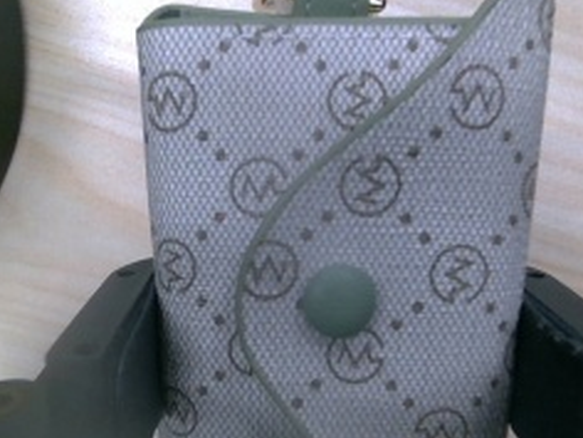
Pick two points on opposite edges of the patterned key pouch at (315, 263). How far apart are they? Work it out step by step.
True size ≈ 5.3 cm
Endpoints: (156, 263), (522, 263)
Size in pixels = 522 − 156 = 366 px
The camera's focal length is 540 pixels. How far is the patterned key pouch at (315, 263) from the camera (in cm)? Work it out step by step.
Depth = focal length × true size ÷ size in pixels = 540 × 5.3 ÷ 366 = 7.8 cm
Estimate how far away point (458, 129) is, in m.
0.071
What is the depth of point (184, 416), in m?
0.083
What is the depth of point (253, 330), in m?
0.078
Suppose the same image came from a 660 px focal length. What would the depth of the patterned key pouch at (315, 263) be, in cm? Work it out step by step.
Depth = focal length × true size ÷ size in pixels = 660 × 5.3 ÷ 366 = 9.6 cm
